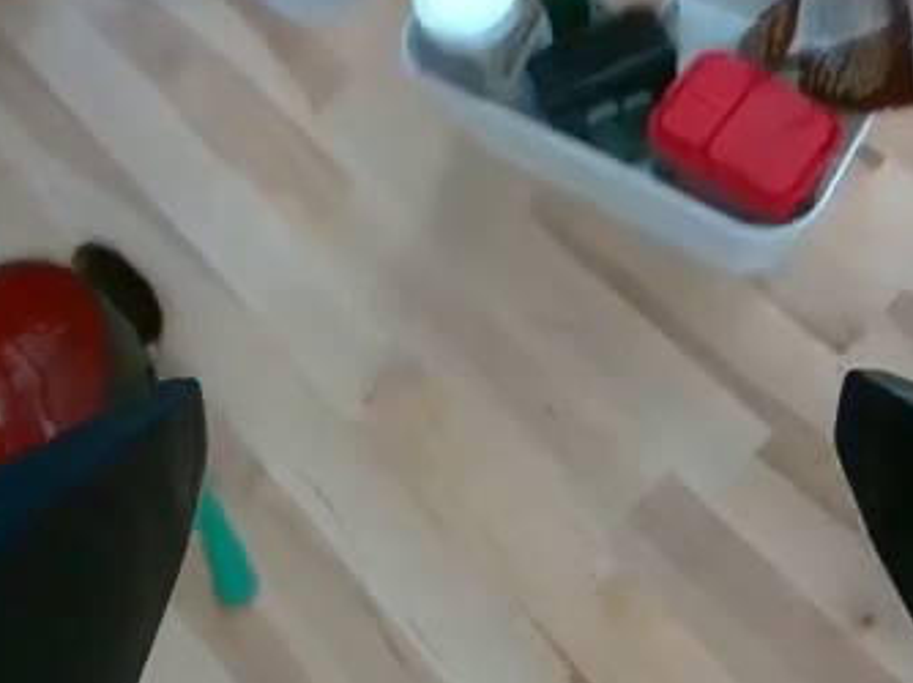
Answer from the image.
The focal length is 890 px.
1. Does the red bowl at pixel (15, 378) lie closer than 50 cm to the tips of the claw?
Yes
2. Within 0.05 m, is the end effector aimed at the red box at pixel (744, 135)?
No
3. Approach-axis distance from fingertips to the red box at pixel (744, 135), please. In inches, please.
9.4 in
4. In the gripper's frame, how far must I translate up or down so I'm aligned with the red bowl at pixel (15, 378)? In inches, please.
Down by 5.8 in
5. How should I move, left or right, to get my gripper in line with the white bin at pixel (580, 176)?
Right
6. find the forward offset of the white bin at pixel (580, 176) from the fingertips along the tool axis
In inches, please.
11.2 in
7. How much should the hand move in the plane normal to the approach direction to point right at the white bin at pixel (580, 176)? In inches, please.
Right by 1.7 in, then down by 1.6 in
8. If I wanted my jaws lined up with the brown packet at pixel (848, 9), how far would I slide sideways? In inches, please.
Right by 5.6 in
